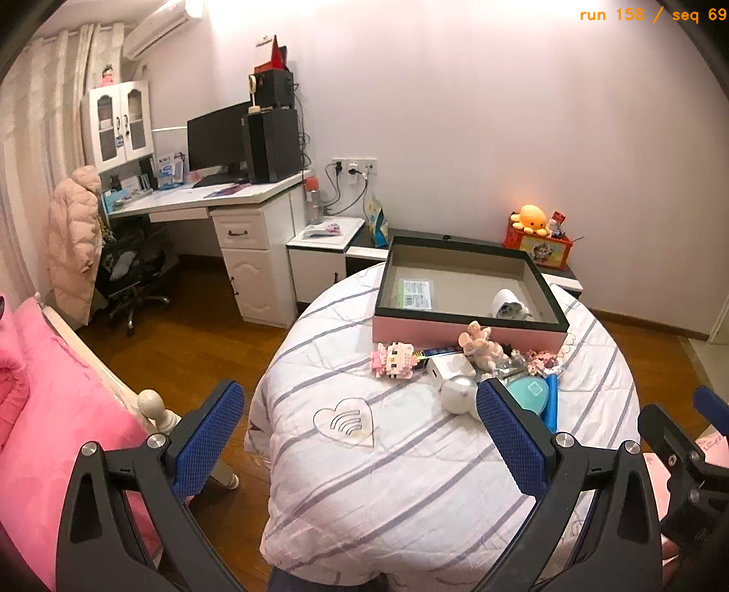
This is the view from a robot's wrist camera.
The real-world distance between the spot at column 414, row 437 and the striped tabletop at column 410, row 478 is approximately 5 centimeters.
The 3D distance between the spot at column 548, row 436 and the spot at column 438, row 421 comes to 23 centimeters.
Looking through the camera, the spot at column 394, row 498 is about 21 centimeters away.
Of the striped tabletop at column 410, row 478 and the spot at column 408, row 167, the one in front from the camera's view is the striped tabletop at column 410, row 478.
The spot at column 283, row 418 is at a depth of 29 centimeters.
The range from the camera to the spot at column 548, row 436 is 6 centimeters.
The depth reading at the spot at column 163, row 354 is 129 centimeters.
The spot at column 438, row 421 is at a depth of 28 centimeters.
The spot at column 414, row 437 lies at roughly 26 centimeters from the camera.
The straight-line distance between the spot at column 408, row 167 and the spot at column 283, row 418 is 136 centimeters.
